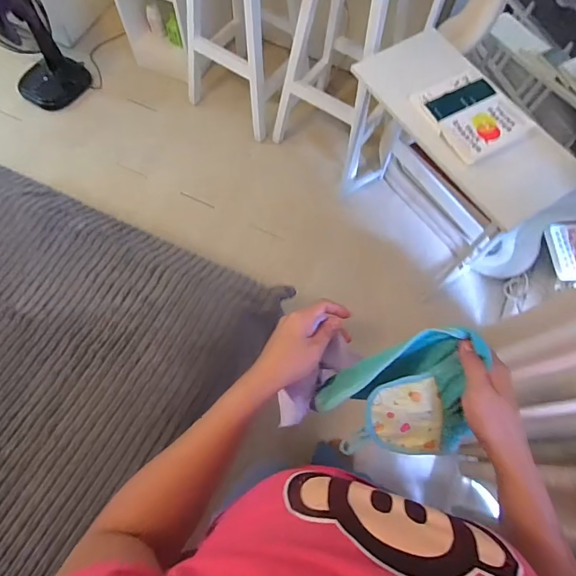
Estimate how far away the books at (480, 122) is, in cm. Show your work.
Edge pixels: (444, 81), (503, 147)
True size ≈ 21.7 cm
Size in pixels = √((503 − 444)² + (147 − 81)²) = 89 px
Focal length ≈ 420 px
Distance from the camera = focal length × true size / size in pixels = 420 × 21.7 / 89 = 102.4 cm
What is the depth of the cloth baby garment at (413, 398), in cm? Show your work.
Edge pixels: (312, 407), (492, 354)
True size ≈ 20.2 cm
Size in pixels = √((492 − 312)² + (407 − 354)²) = 188 px
Distance from the camera = focal length × true size / size in pixels = 420 × 20.2 / 188 = 45.1 cm
